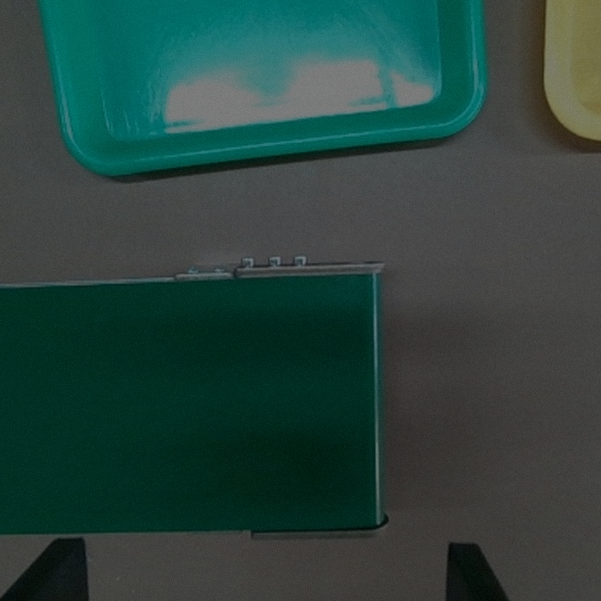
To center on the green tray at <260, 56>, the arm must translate left.
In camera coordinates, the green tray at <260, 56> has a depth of 14.8 in.
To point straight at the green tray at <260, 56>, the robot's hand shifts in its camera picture up.
